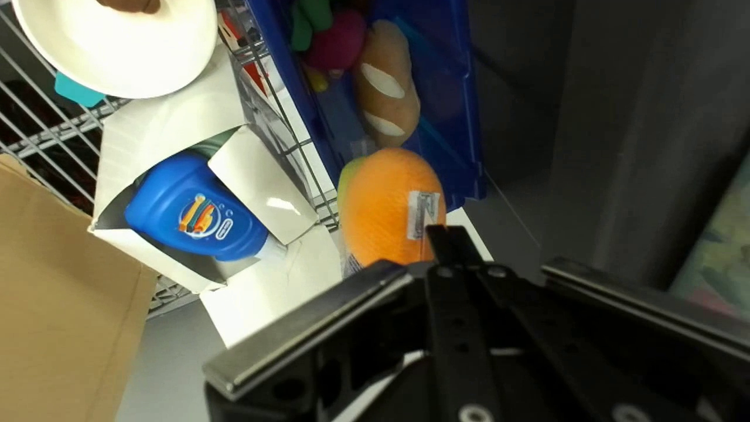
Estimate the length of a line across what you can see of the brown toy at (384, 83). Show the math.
Real size ≈ 5.4 cm
Edges: (355, 89), (411, 78)
Size in pixels = √((411 - 355)² + (89 - 78)²) = 57 px
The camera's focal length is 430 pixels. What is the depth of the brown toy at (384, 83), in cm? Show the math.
Depth = focal length · real size / size in pixels = 430 · 5.4 / 57 = 40.7 cm
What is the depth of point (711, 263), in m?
0.252
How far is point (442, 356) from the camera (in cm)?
8.2
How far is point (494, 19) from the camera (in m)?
0.269
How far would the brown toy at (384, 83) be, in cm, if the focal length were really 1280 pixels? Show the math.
Depth = focal length · real size / size in pixels = 1280 · 5.4 / 57 = 121.3 cm
